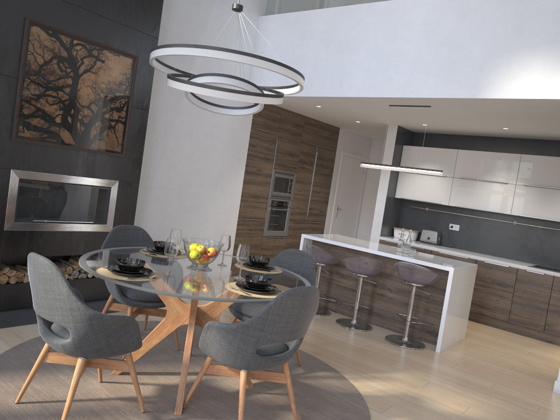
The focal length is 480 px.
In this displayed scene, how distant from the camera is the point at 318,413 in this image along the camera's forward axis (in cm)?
308

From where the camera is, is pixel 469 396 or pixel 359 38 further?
pixel 359 38

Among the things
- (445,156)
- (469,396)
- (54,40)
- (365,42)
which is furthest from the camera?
(445,156)

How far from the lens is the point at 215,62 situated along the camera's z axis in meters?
5.94

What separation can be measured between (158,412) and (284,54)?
463cm

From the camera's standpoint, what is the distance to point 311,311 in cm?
272

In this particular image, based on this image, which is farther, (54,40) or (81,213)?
(81,213)

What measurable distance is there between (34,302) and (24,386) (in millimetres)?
541

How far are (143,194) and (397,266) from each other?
2853 mm

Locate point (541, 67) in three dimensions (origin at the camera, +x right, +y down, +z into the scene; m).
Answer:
(2.33, -1.27, 4.33)

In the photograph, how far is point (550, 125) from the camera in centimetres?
544

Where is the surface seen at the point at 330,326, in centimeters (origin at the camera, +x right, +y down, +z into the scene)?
(53, 123, 510)

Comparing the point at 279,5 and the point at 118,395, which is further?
the point at 279,5

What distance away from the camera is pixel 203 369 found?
112 inches

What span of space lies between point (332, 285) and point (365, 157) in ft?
13.4

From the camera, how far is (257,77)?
639cm

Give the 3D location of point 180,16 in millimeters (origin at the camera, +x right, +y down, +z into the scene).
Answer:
(-1114, -2175, 5441)

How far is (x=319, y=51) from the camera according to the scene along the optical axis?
581 cm

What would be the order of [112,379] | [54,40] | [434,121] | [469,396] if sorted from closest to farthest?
1. [112,379]
2. [469,396]
3. [54,40]
4. [434,121]

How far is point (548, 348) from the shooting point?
5563 millimetres

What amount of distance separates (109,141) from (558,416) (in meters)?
4.42

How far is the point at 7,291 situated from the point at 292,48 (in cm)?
414

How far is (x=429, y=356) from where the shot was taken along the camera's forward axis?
4.61 meters
